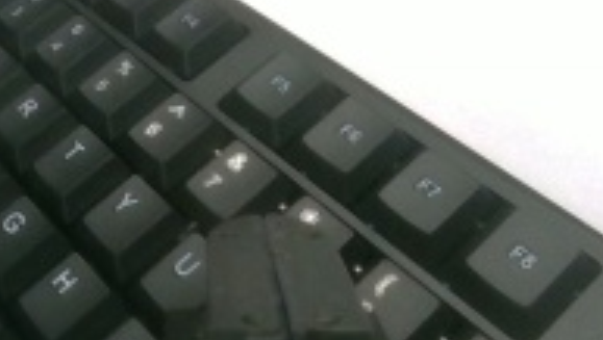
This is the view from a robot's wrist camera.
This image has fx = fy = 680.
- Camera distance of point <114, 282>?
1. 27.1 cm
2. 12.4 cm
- 2
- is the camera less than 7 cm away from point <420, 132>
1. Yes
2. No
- 2
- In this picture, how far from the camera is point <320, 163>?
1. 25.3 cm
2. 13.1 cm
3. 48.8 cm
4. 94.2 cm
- 2
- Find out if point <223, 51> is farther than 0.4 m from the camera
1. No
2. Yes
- 1
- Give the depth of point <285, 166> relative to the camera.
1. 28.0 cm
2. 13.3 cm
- 2
